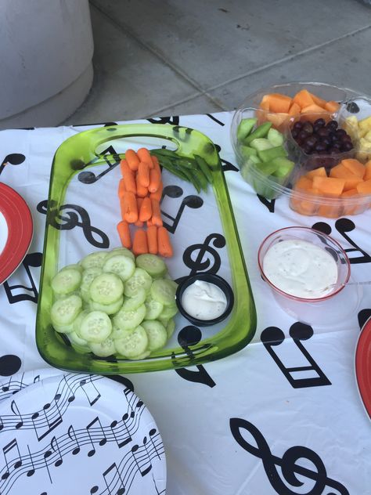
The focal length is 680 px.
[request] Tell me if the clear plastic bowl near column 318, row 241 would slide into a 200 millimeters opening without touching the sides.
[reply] yes
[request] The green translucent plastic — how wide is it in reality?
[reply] about 340 millimeters
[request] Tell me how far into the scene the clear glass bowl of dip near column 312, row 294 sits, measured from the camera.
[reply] about 922 millimeters
